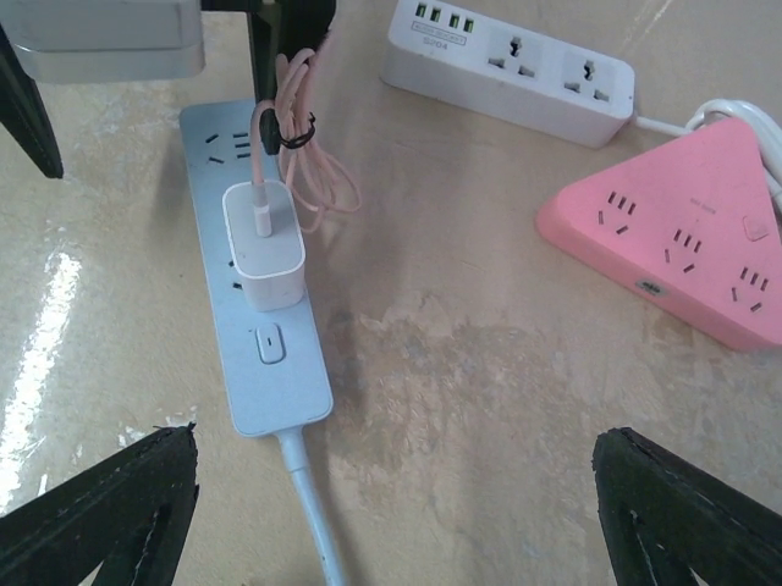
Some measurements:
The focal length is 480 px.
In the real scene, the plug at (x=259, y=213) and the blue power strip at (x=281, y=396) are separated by 8.0 cm, point to point.
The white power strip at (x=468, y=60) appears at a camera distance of 28.7 cm.
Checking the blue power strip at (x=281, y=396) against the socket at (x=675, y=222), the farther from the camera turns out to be the socket.
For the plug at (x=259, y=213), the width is 2.7 cm.
